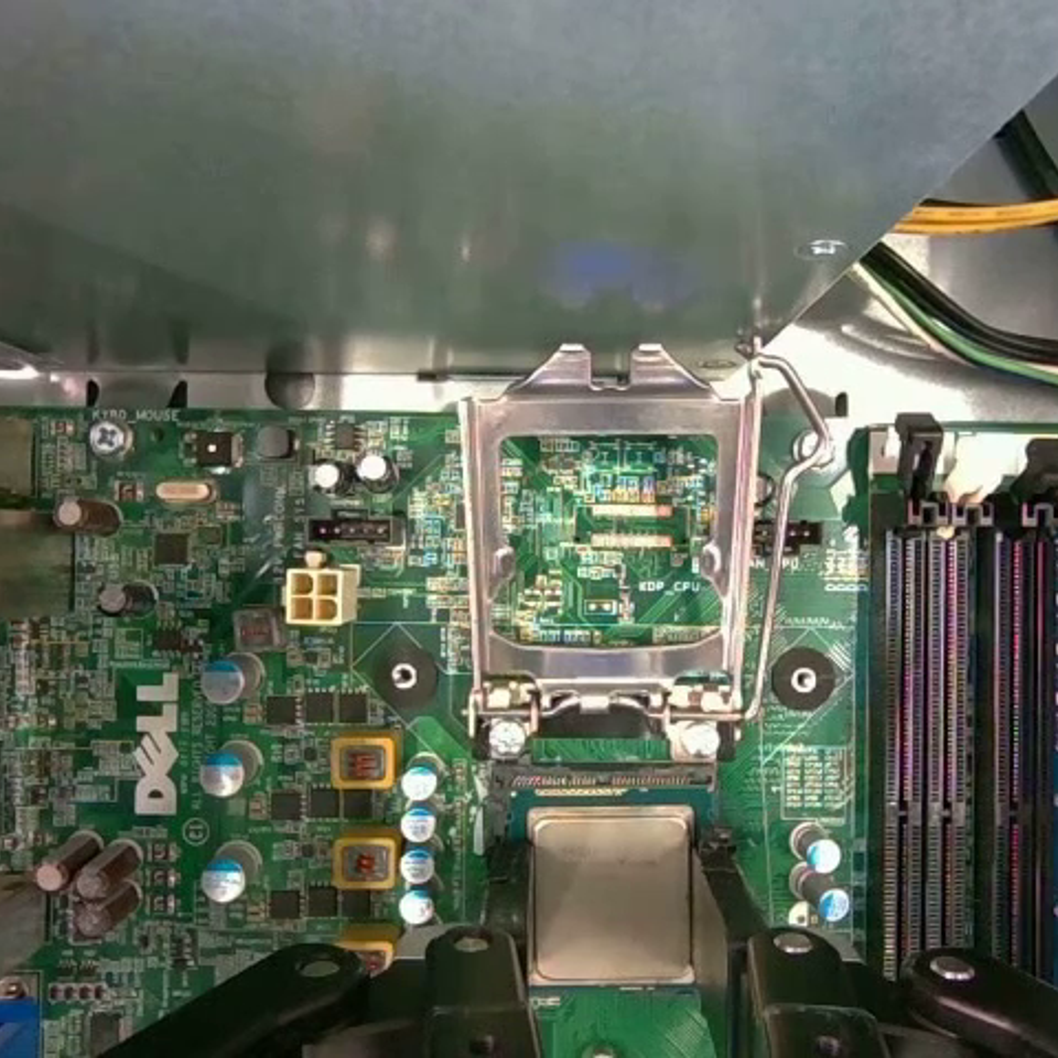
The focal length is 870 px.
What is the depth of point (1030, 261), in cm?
17.7
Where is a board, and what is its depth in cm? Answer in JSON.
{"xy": [188, 598], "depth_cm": 16.3}
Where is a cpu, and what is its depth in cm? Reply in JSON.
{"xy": [611, 887], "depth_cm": 15.5}
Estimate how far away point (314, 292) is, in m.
0.117
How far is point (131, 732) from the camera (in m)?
0.162
